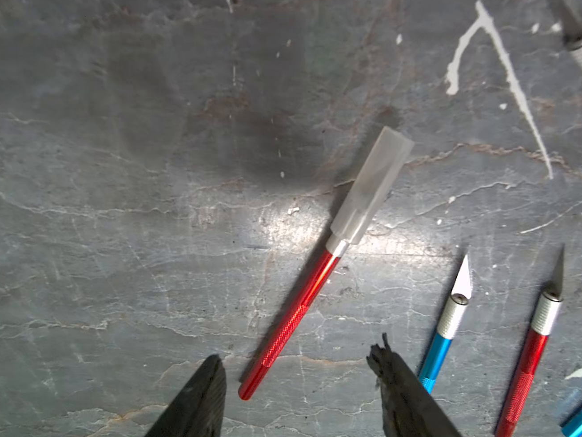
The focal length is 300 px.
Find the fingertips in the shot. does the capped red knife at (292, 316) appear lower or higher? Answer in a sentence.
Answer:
In the shot, the capped red knife at (292, 316) appears higher than the fingertips.
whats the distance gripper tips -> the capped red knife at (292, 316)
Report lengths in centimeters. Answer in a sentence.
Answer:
The capped red knife at (292, 316) sits 3.4 cm from the gripper's fingertips.
